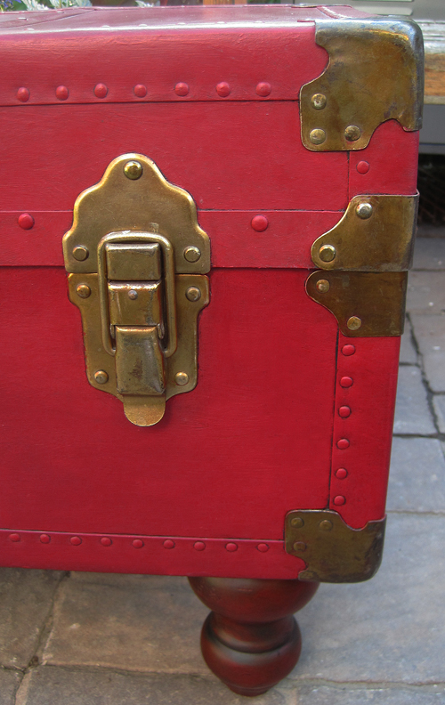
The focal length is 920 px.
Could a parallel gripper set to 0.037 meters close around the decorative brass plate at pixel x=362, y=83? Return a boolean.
false
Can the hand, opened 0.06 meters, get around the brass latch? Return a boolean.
false
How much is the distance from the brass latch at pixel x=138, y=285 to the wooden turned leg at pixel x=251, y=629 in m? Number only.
0.238
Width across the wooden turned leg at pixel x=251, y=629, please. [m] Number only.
0.073
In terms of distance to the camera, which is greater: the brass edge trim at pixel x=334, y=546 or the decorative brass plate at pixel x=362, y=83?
brass edge trim
